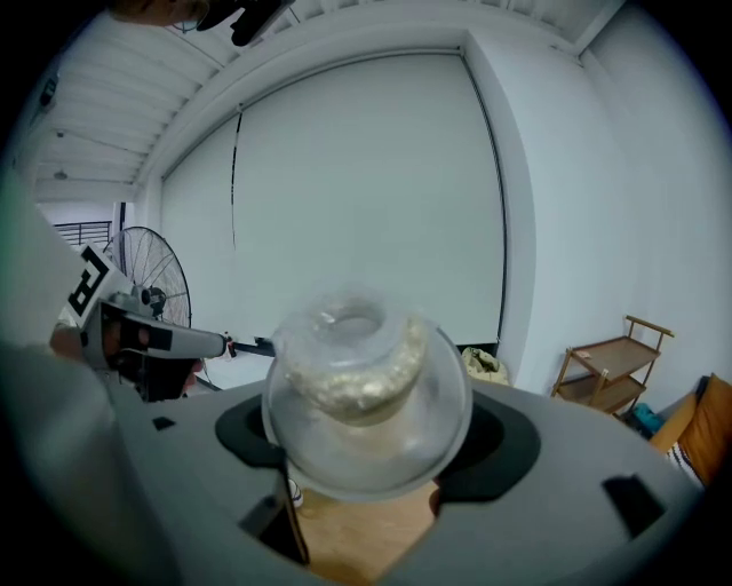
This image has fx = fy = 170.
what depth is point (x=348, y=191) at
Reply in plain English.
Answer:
In this image, the depth of point (x=348, y=191) is roughly 79.3 centimeters.
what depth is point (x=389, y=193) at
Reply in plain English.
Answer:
In this image, the depth of point (x=389, y=193) is roughly 75.9 centimeters.
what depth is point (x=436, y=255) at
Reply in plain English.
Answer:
In this image, the depth of point (x=436, y=255) is roughly 77.8 centimeters.
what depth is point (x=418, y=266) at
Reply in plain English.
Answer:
In this image, the depth of point (x=418, y=266) is roughly 80.7 centimeters.
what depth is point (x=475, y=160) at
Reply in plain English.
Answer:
In this image, the depth of point (x=475, y=160) is roughly 63.5 centimeters.
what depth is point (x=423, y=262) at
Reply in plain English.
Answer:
In this image, the depth of point (x=423, y=262) is roughly 79.8 centimeters.
